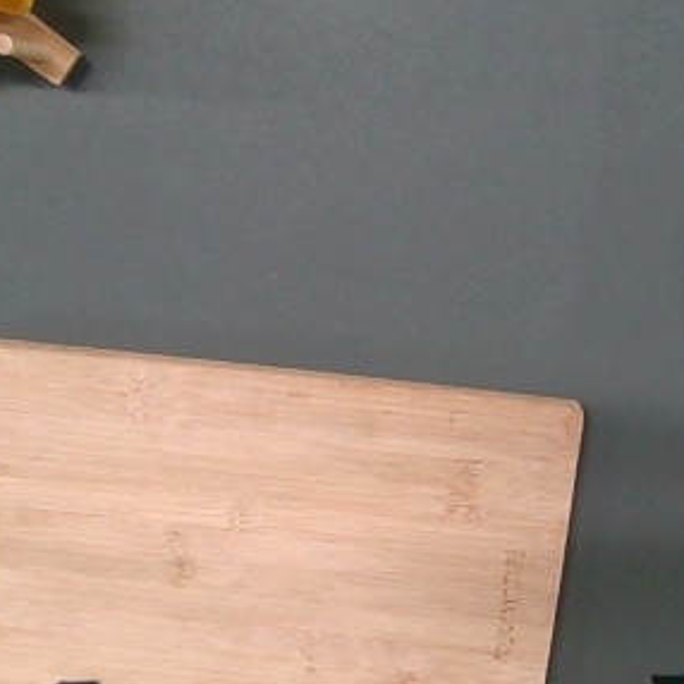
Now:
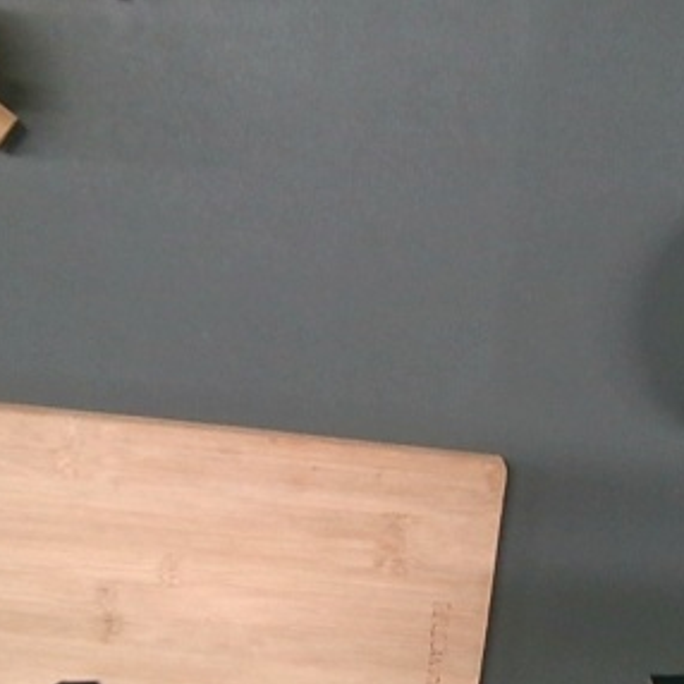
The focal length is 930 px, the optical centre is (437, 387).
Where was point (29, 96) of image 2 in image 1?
[93, 30]
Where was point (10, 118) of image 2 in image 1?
[74, 53]
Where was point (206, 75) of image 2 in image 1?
[273, 3]
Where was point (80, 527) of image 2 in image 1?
[151, 471]
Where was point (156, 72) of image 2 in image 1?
[221, 2]
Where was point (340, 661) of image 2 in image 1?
[412, 607]
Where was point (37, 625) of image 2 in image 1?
[110, 568]
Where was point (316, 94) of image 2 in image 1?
[387, 21]
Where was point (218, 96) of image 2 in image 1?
[285, 26]
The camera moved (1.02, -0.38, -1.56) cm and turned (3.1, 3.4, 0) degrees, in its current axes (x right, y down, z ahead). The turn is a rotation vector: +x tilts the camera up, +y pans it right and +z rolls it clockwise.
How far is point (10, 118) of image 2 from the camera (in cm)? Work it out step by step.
Same point in image 1: (74, 53)
Lens distortion: small
With the camera's turn undone = (74, 53) rotated by (-3.1, -3.4, 0) degrees = (16, 101)
Shift in y = 101 − 118 = -17 px
Pixels from centre = 101 − 387 = -286 px
Depth = (focal length × move down − pixels from centre × move ahead) ÷ shift = (930 × (-0.38) − (-286) × (-1.56)) ÷ (-17) = (-353.4 − 446.16) ÷ (-17) = -799.56 ÷ (-17) = 47.0 cm
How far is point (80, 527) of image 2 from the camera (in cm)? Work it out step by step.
Same point in image 1: (151, 471)
Lens distortion: small
With the camera's turn undone = (151, 471) rotated by (-3.1, -3.4, 0) degrees = (87, 524)
Shift in x = 87 − 80 = 7 px, too small to triangulate
Depth ≈ 51.0 cm
